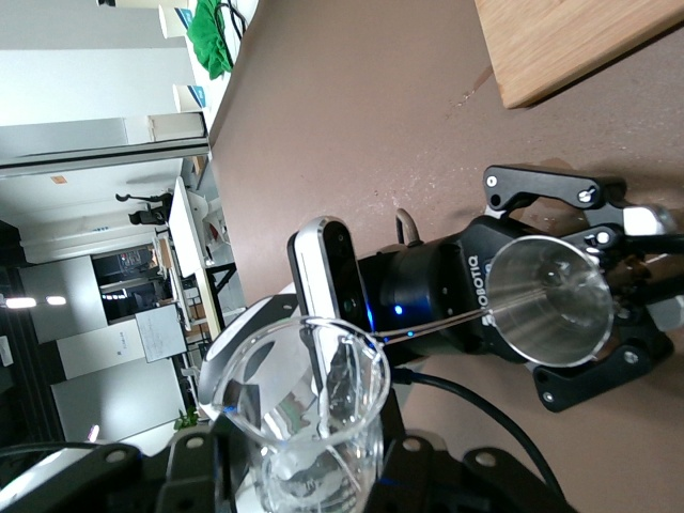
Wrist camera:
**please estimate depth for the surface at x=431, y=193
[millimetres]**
Approx. 372 mm.

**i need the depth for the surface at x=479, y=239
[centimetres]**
Approx. 22.9 cm.

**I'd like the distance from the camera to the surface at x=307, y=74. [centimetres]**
Approx. 54.2 cm.

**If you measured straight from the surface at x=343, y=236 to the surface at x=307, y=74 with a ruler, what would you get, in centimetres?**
Approx. 38.8 cm.

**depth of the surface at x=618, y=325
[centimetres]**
Approx. 18.2 cm.

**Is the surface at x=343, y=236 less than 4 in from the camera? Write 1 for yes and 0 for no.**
0

